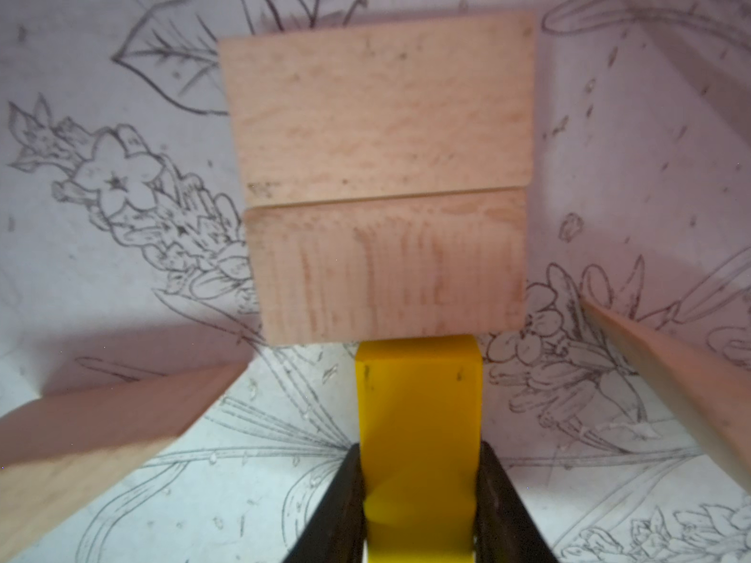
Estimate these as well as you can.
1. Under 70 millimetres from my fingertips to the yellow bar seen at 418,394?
yes
